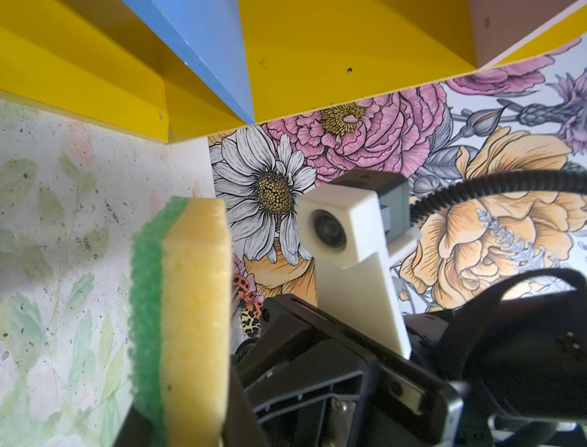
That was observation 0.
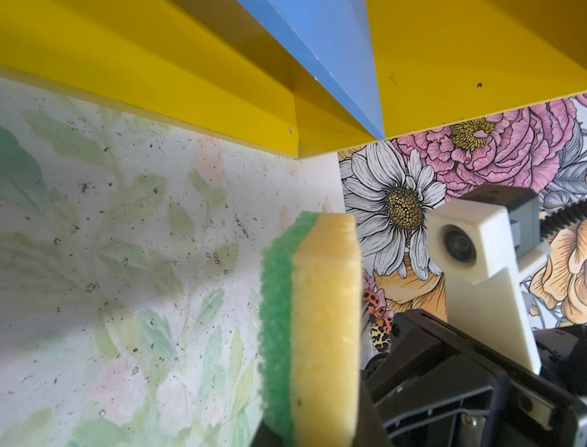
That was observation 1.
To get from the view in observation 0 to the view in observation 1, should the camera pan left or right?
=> Left.
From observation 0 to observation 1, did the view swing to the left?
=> Yes.
